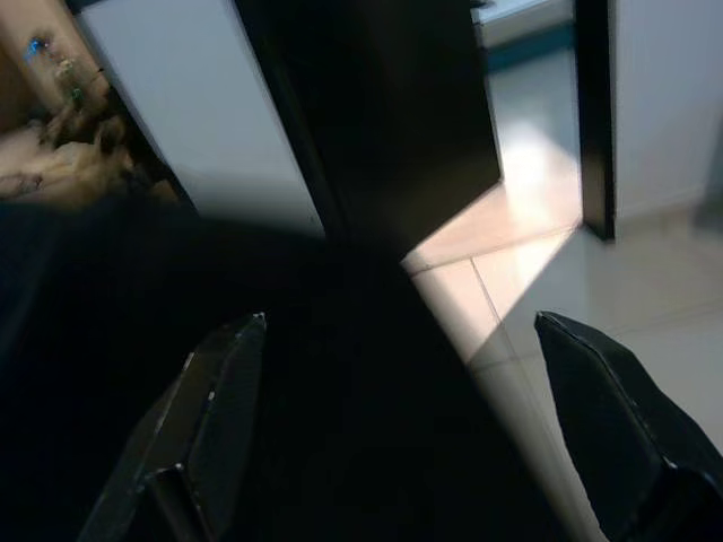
(1) Seen from the camera, which is farther off, the spot at (163, 428) or the spot at (475, 263)?
Solution: The spot at (475, 263)
(2) Seen from the camera, which is farther off, the spot at (181, 394) or the spot at (304, 167)?
Solution: The spot at (304, 167)
(3) Find the distance between the spot at (635, 444) and the camera. Use centimeters.
Solution: 7.3 cm
(4) What's the depth of the spot at (155, 489) in this frame, in centimeters?
Solution: 6.6 cm
(5) What's the distance to the spot at (615, 506) from the camera position, in centimeters?
Solution: 7.8 cm
